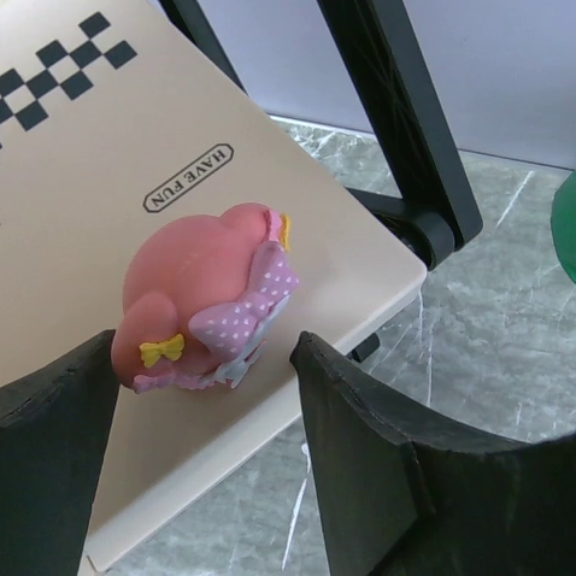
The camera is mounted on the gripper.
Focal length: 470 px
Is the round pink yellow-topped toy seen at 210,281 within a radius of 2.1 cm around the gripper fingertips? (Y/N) N
